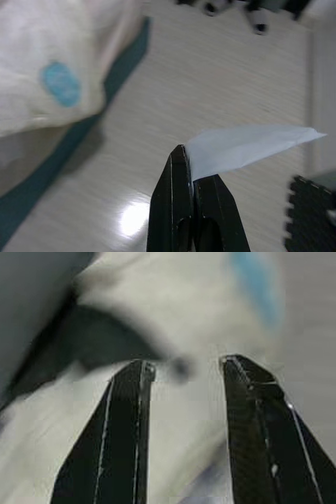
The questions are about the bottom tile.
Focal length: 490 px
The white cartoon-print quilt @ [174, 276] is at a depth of 0.42 m.
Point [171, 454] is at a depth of 0.34 m.
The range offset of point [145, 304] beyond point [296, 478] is 0.32 m.
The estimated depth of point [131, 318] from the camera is 0.38 m.
